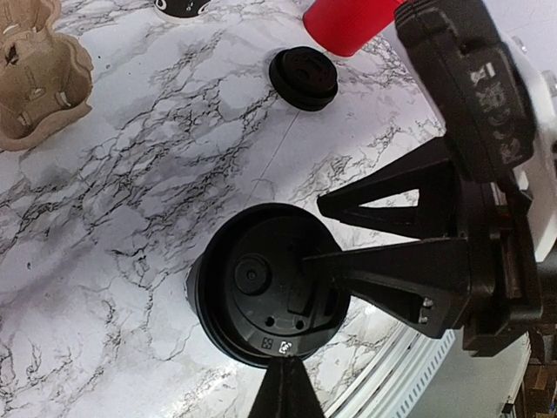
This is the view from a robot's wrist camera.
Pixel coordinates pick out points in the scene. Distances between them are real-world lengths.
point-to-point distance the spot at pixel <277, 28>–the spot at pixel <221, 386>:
17 inches
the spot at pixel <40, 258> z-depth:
7 inches
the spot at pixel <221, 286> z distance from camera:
5 inches
